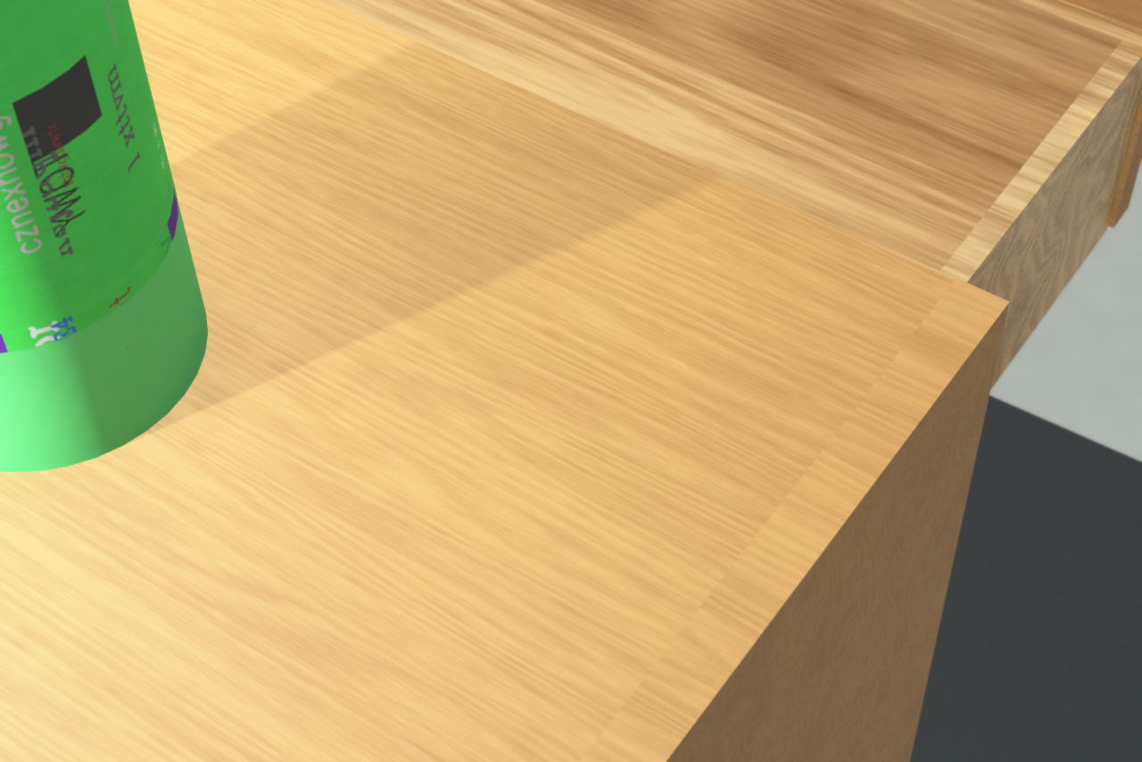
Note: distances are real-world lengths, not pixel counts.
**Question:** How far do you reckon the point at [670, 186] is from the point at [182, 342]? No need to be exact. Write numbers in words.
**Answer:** Thirteen centimetres

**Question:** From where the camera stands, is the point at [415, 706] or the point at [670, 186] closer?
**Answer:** The point at [415, 706]

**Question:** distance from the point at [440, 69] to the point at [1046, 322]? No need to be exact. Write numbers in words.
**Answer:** One hundred eighty-two centimetres

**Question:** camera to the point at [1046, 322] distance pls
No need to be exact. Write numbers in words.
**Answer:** Two hundred twenty-four centimetres

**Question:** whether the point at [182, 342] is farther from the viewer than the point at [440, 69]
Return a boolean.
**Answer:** False

